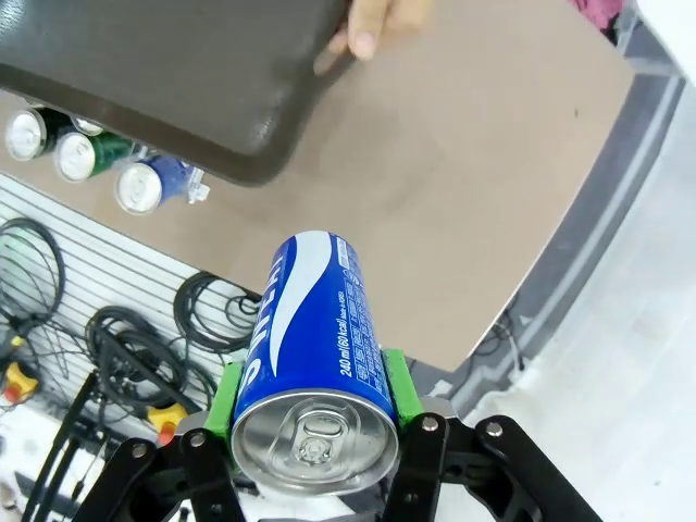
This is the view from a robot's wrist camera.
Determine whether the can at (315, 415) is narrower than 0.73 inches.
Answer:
No
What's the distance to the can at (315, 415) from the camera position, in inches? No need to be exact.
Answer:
4
